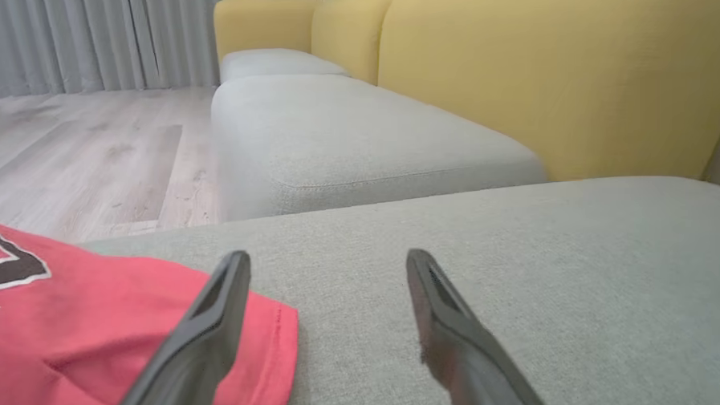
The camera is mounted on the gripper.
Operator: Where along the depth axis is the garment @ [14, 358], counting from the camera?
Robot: 13.4 centimeters
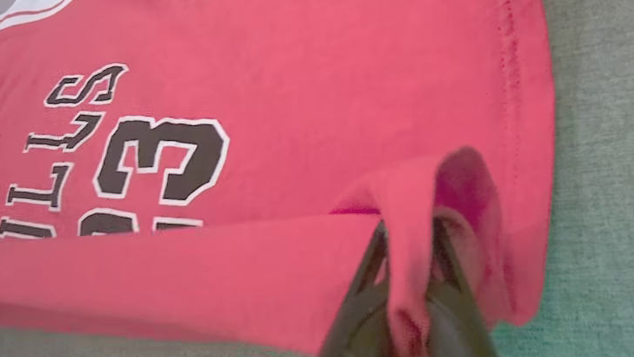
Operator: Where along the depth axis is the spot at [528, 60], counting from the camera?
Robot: 14.9 centimeters
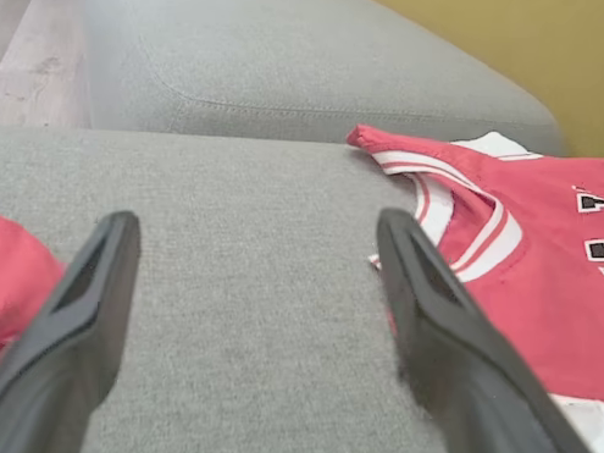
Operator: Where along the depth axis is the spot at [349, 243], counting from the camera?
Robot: 31.9 centimeters
